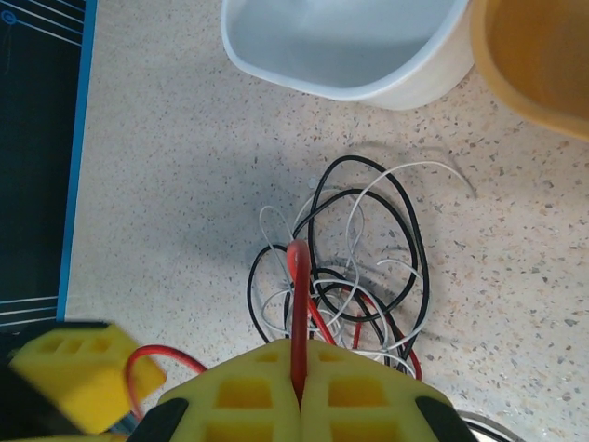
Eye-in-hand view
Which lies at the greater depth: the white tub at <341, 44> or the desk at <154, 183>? The desk, I'd say.
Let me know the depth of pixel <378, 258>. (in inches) I'd say 9.0 inches.
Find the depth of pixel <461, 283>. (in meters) Estimated at 0.196 meters.
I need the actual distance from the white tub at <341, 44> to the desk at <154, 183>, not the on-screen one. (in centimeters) It's about 26.0 centimeters.
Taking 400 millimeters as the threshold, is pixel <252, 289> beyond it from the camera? no
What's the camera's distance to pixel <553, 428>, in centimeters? I'd estimate 16.7 centimeters.
